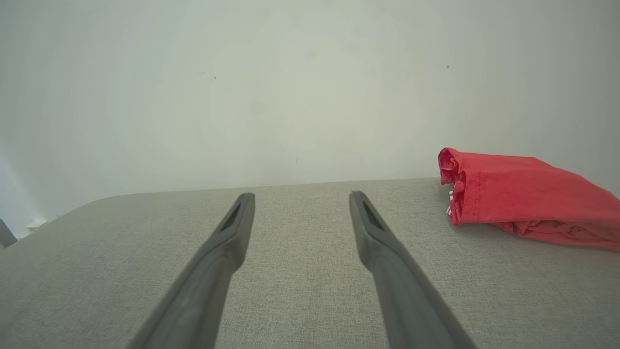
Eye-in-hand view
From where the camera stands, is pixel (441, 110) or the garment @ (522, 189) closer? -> The garment @ (522, 189)
